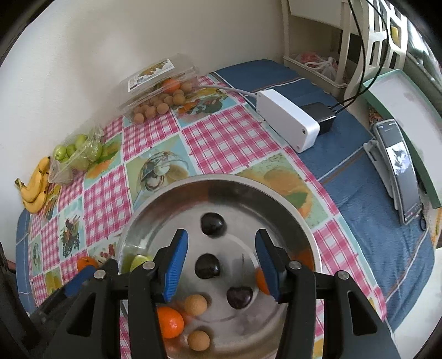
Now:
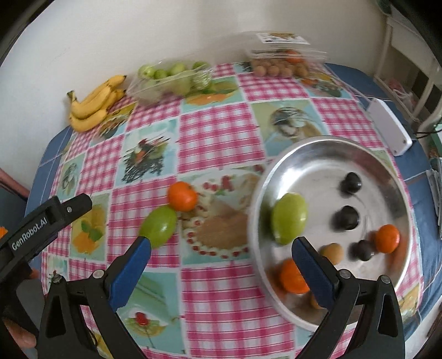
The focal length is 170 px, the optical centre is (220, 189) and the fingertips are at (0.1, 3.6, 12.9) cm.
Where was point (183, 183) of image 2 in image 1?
[82, 258]
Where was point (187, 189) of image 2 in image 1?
[85, 262]
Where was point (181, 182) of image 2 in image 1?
[83, 257]
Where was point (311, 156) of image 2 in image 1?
[164, 209]
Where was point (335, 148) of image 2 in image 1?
[187, 192]
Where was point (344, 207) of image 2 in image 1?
[200, 257]
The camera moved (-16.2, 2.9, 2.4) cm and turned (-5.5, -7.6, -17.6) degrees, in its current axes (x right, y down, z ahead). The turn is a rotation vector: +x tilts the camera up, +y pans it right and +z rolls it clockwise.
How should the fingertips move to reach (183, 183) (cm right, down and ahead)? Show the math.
Same point in image 1: (82, 258)
Lens distortion: too large to triangulate
Depth ≈ 19.0 cm
Right of the camera = (x - centre x) · depth / focal length = (183 - 220) · 19.0 / 170 = -4.1 cm
Down from the camera = (y - centre y) · depth / focal length = (183 - 189) · 19.0 / 170 = -0.7 cm
Offset = (right, down, depth) - fingertips = (-4.1, -0.7, 19.0) - (0.1, 3.6, 12.9) = (-4.2, -4.3, 6.1) cm
If I closed now, would that point be between the fingertips? no
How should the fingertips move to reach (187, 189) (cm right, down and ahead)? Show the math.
Same point in image 1: (85, 262)
Lens distortion: too large to triangulate
Depth ≈ 18.5 cm
Right of the camera = (x - centre x) · depth / focal length = (187 - 220) · 18.5 / 170 = -3.6 cm
Down from the camera = (y - centre y) · depth / focal length = (189 - 189) · 18.5 / 170 = 0.0 cm
Offset = (right, down, depth) - fingertips = (-3.6, 0.0, 18.5) - (0.1, 3.6, 12.9) = (-3.7, -3.6, 5.6) cm
If I closed now, would that point be between the fingertips? no
